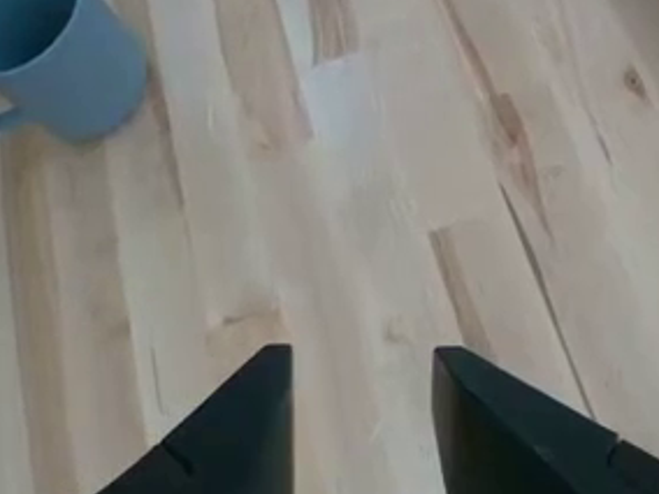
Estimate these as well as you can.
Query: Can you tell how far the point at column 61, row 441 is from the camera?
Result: 421 millimetres.
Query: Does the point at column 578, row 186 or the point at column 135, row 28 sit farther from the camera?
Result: The point at column 135, row 28 sits farther back.
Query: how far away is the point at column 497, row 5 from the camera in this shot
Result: About 443 millimetres.
